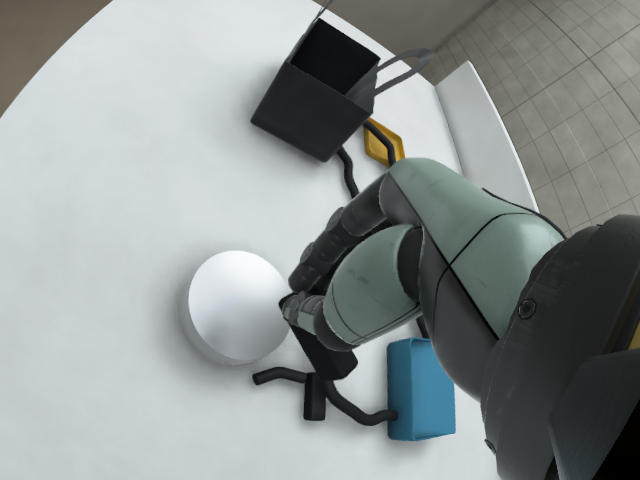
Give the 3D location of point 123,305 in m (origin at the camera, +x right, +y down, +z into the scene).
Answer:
(-0.200, 0.067, 0.289)

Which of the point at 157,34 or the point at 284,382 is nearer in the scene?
the point at 284,382

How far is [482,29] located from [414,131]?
141.7 cm

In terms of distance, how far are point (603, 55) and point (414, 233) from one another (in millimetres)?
1613

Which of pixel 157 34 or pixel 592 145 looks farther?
pixel 592 145

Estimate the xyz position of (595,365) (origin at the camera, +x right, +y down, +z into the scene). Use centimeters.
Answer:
(2.8, 1.3, 2.3)

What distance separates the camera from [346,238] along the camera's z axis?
0.546ft

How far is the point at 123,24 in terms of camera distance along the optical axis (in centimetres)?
41.0

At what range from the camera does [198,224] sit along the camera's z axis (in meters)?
0.375

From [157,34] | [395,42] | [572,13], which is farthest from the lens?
[395,42]

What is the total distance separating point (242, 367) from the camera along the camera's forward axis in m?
0.338

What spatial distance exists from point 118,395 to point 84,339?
0.063 m

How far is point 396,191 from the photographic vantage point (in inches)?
4.50

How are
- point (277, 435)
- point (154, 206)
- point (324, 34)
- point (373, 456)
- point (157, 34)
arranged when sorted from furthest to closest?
point (324, 34) > point (157, 34) > point (373, 456) > point (154, 206) > point (277, 435)

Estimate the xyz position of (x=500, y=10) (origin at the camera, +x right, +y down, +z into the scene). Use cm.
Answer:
(108.8, -138.3, 142.6)

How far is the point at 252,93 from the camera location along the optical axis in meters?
0.520

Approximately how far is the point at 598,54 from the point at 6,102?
8.050ft

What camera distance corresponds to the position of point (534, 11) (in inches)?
47.51

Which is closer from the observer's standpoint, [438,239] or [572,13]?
[438,239]

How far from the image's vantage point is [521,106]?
4.041ft

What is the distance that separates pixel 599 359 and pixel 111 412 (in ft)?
1.143

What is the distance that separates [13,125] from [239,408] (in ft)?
1.437

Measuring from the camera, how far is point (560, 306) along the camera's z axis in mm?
39
